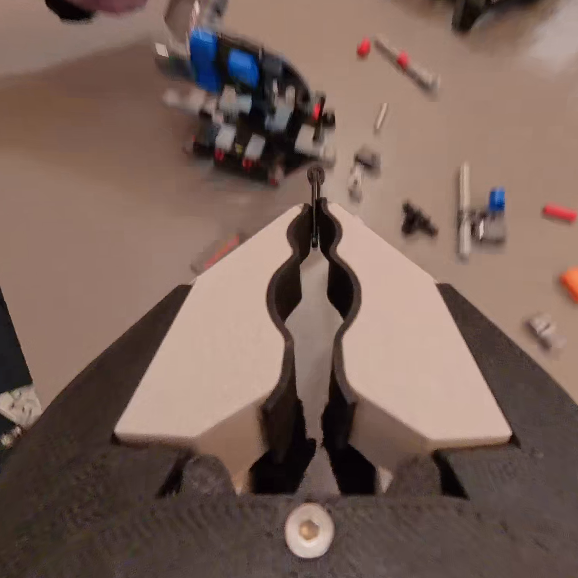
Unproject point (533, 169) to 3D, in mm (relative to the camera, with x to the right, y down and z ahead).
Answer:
(136, -68, 214)

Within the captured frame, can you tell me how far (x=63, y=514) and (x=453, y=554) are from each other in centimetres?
4.9

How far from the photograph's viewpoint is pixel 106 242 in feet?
0.745

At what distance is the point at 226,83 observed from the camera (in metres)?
0.151

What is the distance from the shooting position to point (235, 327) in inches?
3.33

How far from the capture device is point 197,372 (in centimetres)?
7.7

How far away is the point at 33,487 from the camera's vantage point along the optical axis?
0.206 ft

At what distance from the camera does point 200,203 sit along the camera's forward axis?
230 mm

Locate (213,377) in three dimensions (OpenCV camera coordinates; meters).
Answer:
(-0.013, 0.015, 0.076)

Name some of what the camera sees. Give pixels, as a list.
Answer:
- thin black link [315,205]

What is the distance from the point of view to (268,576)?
1.96 inches

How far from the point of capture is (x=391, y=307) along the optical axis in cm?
8.8
